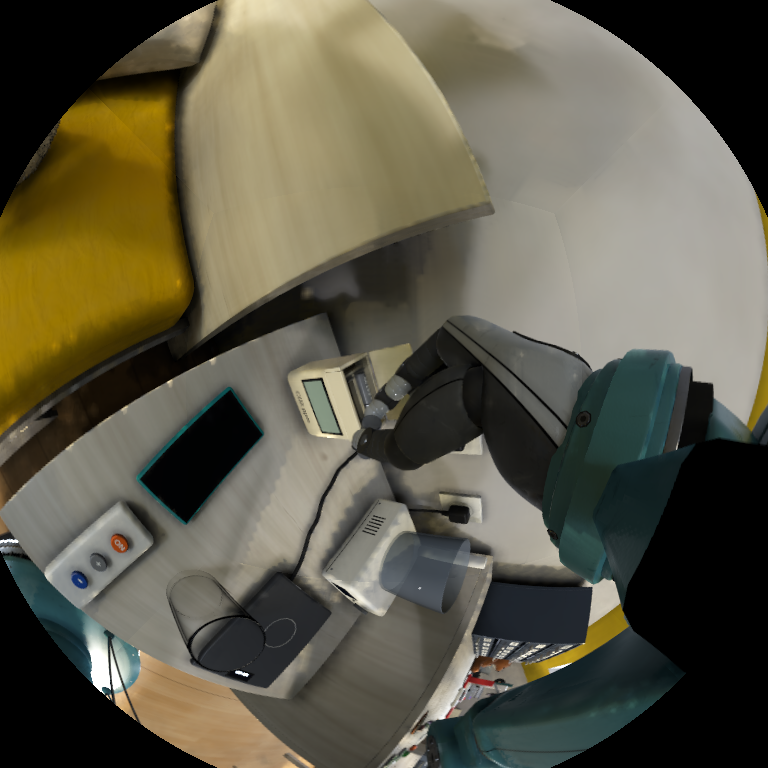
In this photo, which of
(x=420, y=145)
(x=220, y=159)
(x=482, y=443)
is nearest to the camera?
(x=420, y=145)

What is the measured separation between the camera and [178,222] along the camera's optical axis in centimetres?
24.4

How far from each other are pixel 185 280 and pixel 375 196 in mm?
317

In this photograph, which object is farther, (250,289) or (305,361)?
(305,361)

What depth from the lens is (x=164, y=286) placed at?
0.24 meters

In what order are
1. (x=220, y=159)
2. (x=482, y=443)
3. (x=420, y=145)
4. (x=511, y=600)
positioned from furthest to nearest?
(x=511, y=600), (x=482, y=443), (x=220, y=159), (x=420, y=145)

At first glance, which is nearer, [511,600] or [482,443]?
[482,443]

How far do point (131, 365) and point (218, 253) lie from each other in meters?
0.53

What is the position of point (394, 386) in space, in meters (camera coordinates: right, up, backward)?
(0.007, -0.002, -0.168)

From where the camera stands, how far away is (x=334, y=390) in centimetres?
25.7

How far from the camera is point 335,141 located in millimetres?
127

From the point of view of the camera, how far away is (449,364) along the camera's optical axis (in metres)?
0.11

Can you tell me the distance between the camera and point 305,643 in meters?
0.23

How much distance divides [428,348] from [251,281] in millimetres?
217

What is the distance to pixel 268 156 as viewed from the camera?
154 millimetres

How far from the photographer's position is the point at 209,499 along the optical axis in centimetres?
20.0

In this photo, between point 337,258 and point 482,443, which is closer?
point 337,258

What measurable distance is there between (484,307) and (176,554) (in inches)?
17.34

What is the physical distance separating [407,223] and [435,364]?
0.309ft

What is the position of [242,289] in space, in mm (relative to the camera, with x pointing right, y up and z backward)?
(-167, 111, -251)

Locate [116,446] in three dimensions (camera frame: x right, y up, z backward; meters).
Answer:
(-0.235, -0.055, -0.126)

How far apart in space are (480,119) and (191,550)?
569 millimetres

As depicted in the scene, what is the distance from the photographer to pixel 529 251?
21.8 centimetres
